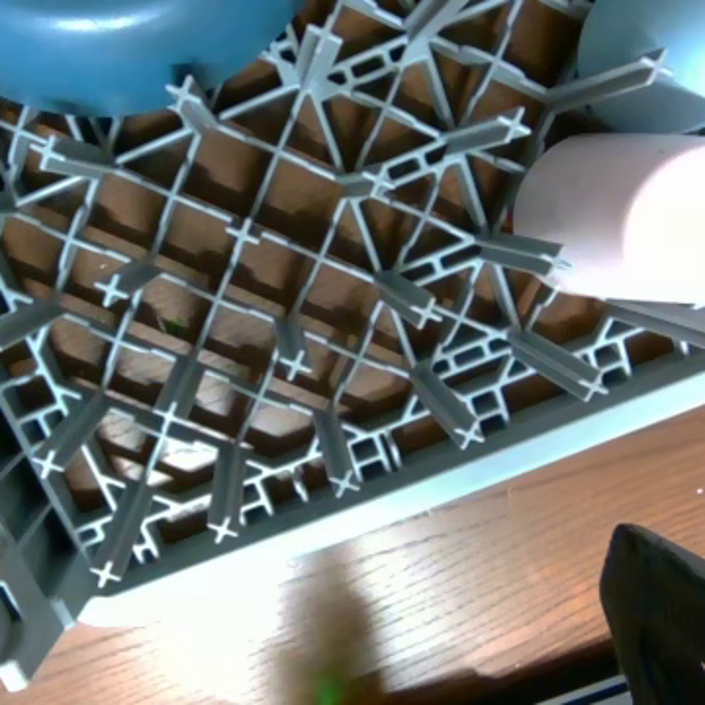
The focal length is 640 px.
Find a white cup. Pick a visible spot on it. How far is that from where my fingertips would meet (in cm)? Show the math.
Where the fingertips would meet: pixel (278, 583), depth ~ 9.5 cm
White cup: pixel (658, 204), depth ~ 21.8 cm
Ahead = object depth - fingertip depth = 21.8 - 9.5 = 12.3 cm
Right of the fingertips ~ 13.1 cm
Down from the fingertips ~ -8.5 cm
Straight-line distance = sqrt(ahead**2 + right**2 + down**2) = sqrt(12.3**2 + 13.1**2 + (-8.5)**2) = 19.9 cm
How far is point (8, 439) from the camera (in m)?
0.328
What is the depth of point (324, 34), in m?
0.219
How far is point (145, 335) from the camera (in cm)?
33.0
